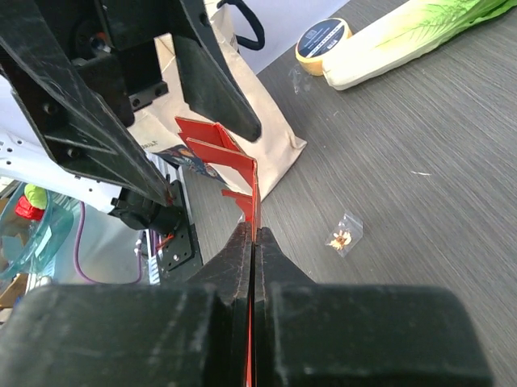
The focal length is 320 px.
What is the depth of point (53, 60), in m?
0.145
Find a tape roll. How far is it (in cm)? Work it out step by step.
Position in the image: (324, 38)
Edges: (303, 67), (339, 19)
Size in the image = √((339 - 303)² + (67 - 19)²) = 60 px
Physical size ≈ 11.0 cm
Depth = focal length × physical size / size in the image = 320 × 11.0 / 60 = 58.7 cm
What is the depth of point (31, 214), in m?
0.960
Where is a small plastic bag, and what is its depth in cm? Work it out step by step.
Position in the image: (347, 233)
Edges: (336, 249), (358, 218)
Size in the image = √((358 - 336)² + (249 - 218)²) = 38 px
Physical size ≈ 5.4 cm
Depth = focal length × physical size / size in the image = 320 × 5.4 / 38 = 45.5 cm
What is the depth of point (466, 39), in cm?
46.9
